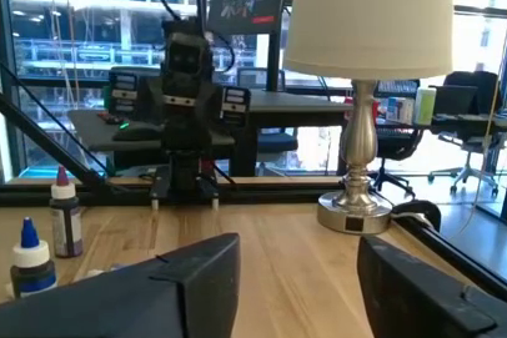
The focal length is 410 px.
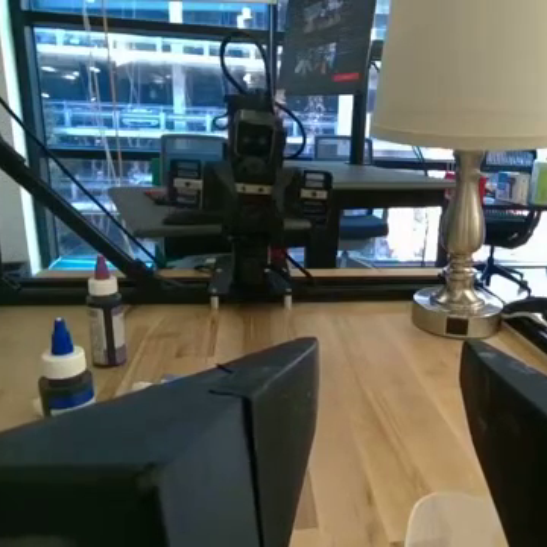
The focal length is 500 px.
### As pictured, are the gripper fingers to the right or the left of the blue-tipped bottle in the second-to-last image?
right

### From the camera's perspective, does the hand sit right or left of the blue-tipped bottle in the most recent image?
right

